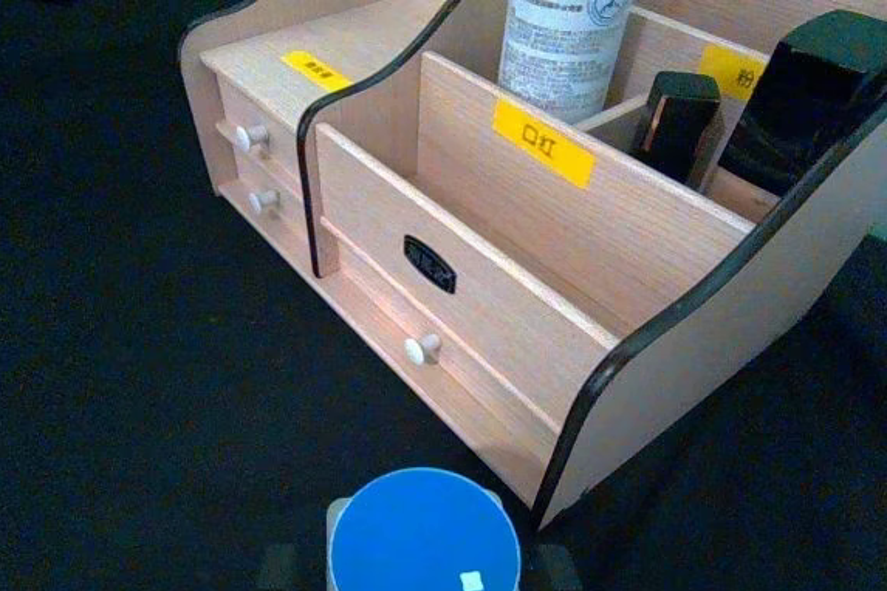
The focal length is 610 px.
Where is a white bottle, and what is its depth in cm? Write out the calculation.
Pixel: (562, 42)
Endpoints: (503, 48), (615, 64)
Span in pixels = √((615 - 503)² + (64 - 48)²) = 113 px
Real span ≈ 4.3 cm
Distance from the camera = focal length · real span / span in pixels = 610 · 4.3 / 113 = 23.2 cm
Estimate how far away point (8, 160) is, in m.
0.402
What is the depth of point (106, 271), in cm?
33.2
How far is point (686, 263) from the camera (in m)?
0.203
